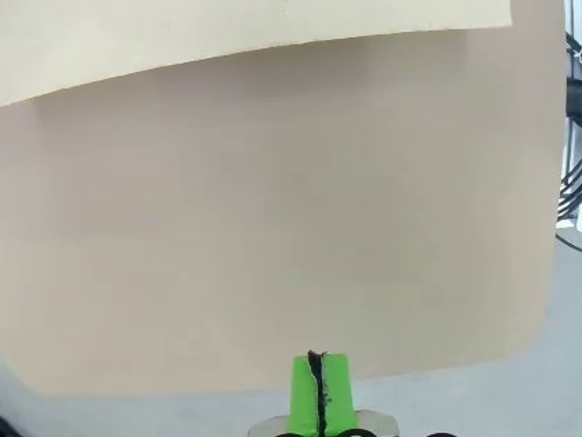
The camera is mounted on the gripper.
**depth from camera for point [137, 317]
(Unit: m) Roughly is fine. Reply in plain English.**
Approximately 0.47 m.

**Depth estimate for point [575, 4], please. (Unit: m) Roughly is fine. Reply in plain English.**
It's roughly 0.47 m from the lens.

**Let me know the depth of point [51, 281]. (Unit: m) Roughly is fine. Reply in plain English.**
Approximately 0.45 m.

**How far is point [205, 226] from where the picture was taken (m)? Roughly is fine. Reply in plain English.**
Approximately 0.43 m.

**How far does point [295, 201] lie from the point of view of this shot (m)? Roughly is fine. Reply in plain English.**
0.42 m or so.

**Between point [93, 295] and point [184, 36], which is further from where the shot was taken? Reply in plain English.**
Point [93, 295].

